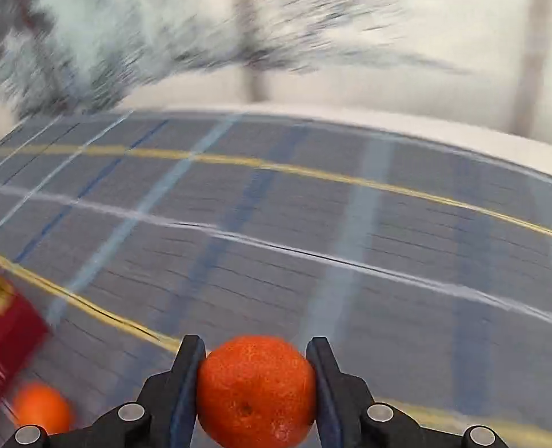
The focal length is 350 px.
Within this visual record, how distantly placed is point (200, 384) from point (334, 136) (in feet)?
1.21

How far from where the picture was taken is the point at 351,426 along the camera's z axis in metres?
0.07

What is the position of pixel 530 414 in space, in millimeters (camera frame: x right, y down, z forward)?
(166, 115, 155)

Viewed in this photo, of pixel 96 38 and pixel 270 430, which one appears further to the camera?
pixel 96 38

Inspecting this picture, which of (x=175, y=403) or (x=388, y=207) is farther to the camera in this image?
(x=388, y=207)

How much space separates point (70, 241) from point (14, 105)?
736 millimetres

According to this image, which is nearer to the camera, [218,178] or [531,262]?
[531,262]

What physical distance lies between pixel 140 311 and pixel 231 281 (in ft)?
0.24

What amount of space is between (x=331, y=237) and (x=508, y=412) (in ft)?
0.63

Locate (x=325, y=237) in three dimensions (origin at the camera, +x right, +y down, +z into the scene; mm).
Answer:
(41, 11, 288)

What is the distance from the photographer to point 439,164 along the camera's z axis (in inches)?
14.34

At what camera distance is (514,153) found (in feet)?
1.26

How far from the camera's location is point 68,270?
279 millimetres

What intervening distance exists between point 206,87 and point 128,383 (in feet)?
1.92

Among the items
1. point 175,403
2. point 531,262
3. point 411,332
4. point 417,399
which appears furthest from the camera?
point 531,262

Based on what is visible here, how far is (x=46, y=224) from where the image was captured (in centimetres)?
33.6

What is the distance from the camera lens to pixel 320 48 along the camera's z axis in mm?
548

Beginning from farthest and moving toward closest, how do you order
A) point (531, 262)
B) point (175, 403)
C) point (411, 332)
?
1. point (531, 262)
2. point (411, 332)
3. point (175, 403)

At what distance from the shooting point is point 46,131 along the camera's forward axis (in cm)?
57.0

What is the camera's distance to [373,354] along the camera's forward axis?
8.07 inches

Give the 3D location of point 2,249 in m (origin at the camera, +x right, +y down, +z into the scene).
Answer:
(-0.310, 0.022, 0.311)

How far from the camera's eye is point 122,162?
1.371 ft

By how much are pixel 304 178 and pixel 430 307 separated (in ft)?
0.60
